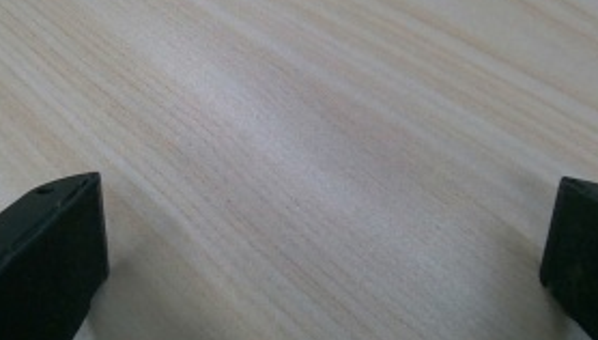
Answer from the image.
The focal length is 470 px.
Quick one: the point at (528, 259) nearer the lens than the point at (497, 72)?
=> Yes
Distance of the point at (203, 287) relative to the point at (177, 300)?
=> About 0.006m
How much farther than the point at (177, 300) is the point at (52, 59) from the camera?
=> About 0.025m
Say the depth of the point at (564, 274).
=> About 0.085m
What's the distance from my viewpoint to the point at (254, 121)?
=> About 0.114m
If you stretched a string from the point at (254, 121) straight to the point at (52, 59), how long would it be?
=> About 0.058m
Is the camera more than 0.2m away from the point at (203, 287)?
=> No
